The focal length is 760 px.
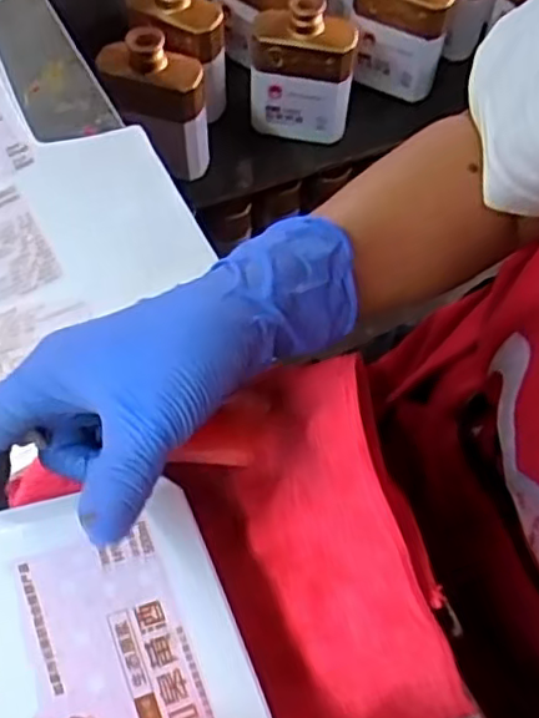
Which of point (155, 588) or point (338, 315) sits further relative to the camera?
point (338, 315)

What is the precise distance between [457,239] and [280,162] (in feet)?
1.862

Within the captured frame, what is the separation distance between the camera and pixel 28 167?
0.469 metres

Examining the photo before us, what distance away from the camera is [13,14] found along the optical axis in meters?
0.539

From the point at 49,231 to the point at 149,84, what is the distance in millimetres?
400

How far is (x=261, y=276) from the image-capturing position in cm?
29.4

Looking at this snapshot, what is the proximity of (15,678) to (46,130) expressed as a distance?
35.3 centimetres

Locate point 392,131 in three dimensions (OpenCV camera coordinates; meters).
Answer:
(0.149, -0.276, 0.943)

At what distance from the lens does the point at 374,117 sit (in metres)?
0.935

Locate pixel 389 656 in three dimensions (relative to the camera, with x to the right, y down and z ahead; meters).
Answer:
(0.046, 0.115, 0.290)

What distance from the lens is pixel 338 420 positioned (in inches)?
12.37

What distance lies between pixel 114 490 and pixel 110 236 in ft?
0.797

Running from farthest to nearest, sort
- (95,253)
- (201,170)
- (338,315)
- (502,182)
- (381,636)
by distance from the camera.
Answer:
(201,170) → (95,253) → (502,182) → (338,315) → (381,636)

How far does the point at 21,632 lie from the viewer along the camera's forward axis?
0.748ft

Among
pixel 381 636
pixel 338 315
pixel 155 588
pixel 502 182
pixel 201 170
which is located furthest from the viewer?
pixel 201 170

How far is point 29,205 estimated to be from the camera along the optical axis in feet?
1.500

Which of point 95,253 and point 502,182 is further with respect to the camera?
point 95,253

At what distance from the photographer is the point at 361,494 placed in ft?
1.005

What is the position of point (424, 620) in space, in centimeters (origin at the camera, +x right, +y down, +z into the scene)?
(6.1, 10.2, 29.5)

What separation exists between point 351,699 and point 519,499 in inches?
6.54

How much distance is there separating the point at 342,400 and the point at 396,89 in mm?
755

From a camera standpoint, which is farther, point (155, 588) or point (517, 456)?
point (517, 456)

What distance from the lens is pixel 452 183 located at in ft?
1.211
